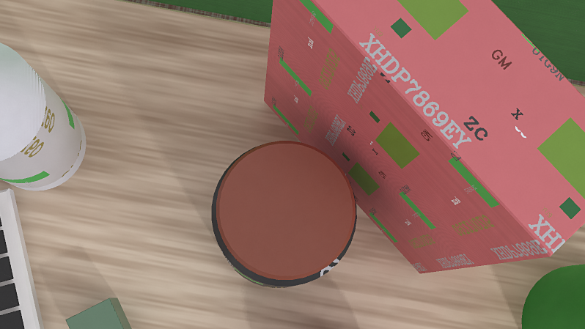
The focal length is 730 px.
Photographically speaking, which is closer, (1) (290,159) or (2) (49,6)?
(1) (290,159)

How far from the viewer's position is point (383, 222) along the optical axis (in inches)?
20.17

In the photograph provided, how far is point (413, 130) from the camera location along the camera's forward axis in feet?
1.092

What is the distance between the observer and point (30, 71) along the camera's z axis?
412 millimetres

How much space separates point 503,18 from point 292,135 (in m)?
0.247

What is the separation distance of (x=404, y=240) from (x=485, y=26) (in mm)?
211

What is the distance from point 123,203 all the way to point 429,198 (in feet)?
0.800

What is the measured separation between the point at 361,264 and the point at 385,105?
220mm

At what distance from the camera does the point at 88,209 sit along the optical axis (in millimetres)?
529

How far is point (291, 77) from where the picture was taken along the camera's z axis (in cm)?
43.9

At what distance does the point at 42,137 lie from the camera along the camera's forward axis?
436 millimetres

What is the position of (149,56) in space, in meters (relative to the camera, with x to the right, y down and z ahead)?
(-0.108, -0.082, 0.552)

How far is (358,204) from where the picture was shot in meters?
0.536

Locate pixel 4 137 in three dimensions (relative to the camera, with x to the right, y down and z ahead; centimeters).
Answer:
(-15.8, -1.5, 40.0)

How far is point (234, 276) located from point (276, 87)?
0.142 meters

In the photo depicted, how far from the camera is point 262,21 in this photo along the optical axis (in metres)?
1.398

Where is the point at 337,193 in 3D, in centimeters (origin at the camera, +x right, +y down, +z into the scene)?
(2.6, 1.7, 42.4)

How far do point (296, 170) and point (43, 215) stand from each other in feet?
0.694

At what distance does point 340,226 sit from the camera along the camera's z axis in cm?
42.1
